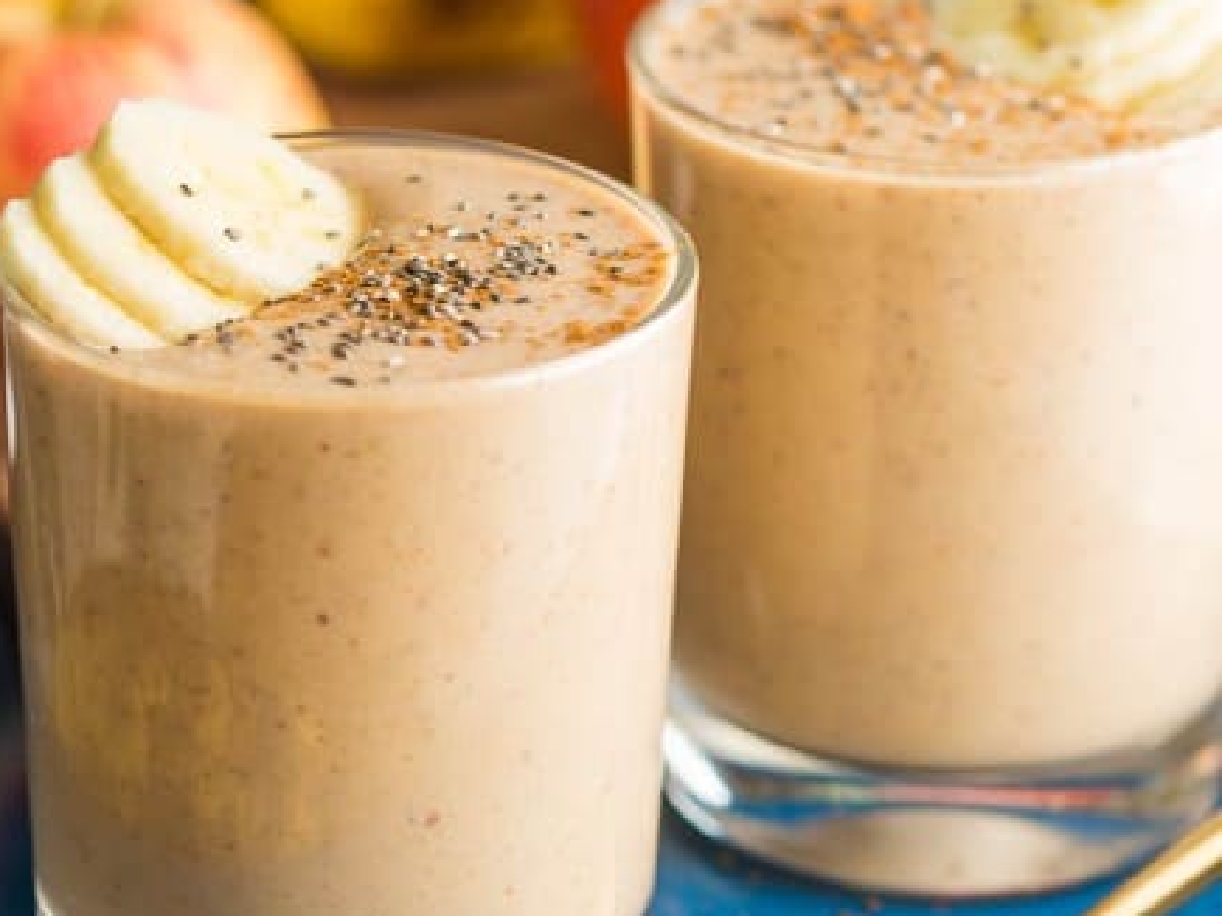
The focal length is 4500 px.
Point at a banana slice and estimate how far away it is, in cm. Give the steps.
Pixel: (226, 198)
Edges: (99, 133), (341, 259)
Apparent span = √((341 − 99)² + (259 − 133)²) = 273 px
Physical span ≈ 3.0 cm
Distance from the camera = focal length × physical span ÷ apparent span = 4500 × 3.0 ÷ 273 = 49.5 cm
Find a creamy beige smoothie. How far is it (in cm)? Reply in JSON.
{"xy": [366, 608], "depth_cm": 47.8}
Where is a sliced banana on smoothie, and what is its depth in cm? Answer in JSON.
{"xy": [172, 229], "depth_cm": 49.0}
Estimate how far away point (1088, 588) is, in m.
0.545
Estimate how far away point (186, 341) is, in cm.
48.0
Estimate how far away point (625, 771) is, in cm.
50.6
